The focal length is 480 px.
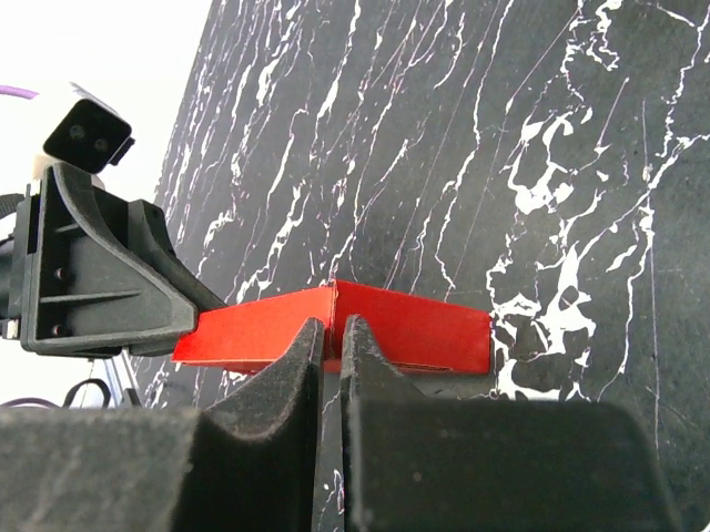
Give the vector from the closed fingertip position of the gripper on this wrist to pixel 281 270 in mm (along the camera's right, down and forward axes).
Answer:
(-46, -16, 194)

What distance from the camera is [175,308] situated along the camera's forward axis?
0.231 meters

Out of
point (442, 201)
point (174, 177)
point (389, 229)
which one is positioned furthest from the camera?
point (174, 177)

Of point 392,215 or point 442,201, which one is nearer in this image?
point 442,201

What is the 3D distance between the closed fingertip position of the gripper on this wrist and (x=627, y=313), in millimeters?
97

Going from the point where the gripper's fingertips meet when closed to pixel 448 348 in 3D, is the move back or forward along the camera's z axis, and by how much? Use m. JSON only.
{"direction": "forward", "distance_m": 0.030}

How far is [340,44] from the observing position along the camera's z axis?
0.341m

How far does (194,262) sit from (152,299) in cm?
25.6

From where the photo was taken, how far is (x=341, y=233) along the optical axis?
0.963 feet

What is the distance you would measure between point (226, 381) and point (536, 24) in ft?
1.024

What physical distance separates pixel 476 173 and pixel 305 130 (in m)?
0.172

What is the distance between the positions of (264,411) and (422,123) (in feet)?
0.696

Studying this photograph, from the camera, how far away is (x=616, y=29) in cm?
18.0

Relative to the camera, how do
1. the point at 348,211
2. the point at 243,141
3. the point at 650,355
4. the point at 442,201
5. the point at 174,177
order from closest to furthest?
the point at 650,355
the point at 442,201
the point at 348,211
the point at 243,141
the point at 174,177

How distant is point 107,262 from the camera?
246mm

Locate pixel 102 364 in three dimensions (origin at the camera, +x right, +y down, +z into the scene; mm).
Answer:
(-357, 139, 680)

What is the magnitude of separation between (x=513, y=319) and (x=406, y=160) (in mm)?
111

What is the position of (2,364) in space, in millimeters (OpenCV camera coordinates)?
(-492, 137, 670)

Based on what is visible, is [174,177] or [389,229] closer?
[389,229]

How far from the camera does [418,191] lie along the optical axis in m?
0.248

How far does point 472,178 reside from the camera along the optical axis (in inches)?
8.71

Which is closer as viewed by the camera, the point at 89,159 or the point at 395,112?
the point at 395,112

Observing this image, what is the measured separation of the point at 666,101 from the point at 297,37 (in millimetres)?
312

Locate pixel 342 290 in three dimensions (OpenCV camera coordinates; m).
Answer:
(-0.004, 0.008, 0.155)

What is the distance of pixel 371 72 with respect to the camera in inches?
11.98

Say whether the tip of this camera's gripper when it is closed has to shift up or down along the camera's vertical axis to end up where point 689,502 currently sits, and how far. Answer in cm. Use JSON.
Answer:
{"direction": "down", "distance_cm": 4.8}

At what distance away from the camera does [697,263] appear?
0.474ft
